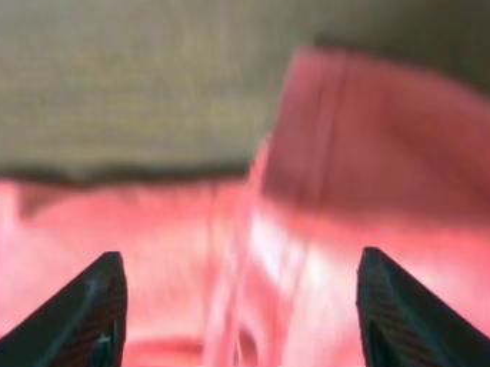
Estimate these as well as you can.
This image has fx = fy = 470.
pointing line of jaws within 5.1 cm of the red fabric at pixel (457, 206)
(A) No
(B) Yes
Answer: (A)
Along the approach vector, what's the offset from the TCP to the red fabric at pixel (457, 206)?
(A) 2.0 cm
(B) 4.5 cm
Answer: (B)
